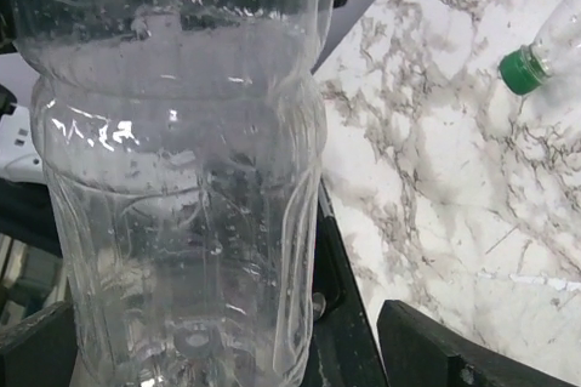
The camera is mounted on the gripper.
How far left or right should I steer the arm to line up with the green cap at (523, 75)?
Right 20.5 cm.

What advance is still needed to bring the fingertips level with the green cap at (523, 75)?
Approximately 24.7 cm.

